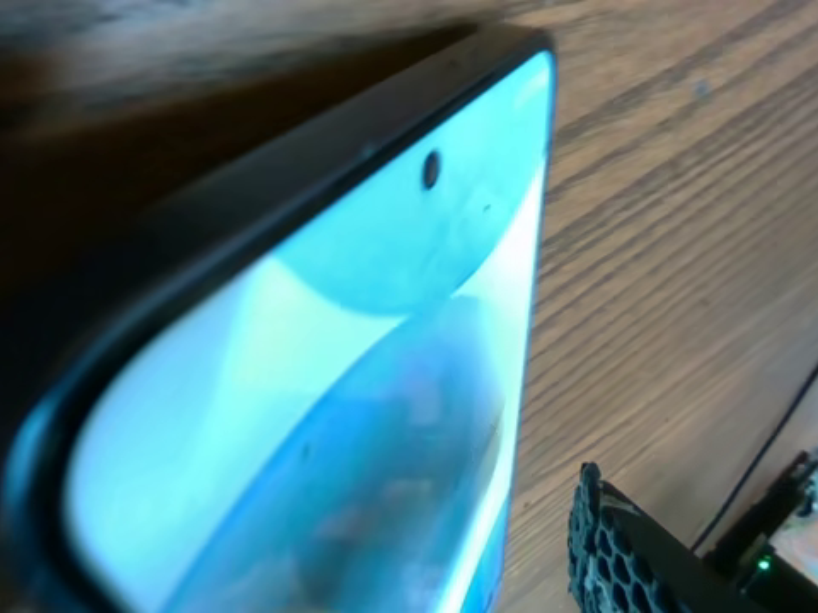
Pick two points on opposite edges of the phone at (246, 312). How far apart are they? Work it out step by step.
Actual size ≈ 7.2 cm
Opposite edges: (35, 291), (527, 342)
Size in pixels = √((527 - 35)² + (342 - 291)²) = 495 px
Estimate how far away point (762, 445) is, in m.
0.39
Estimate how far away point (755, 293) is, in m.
0.20
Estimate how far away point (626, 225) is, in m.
0.12
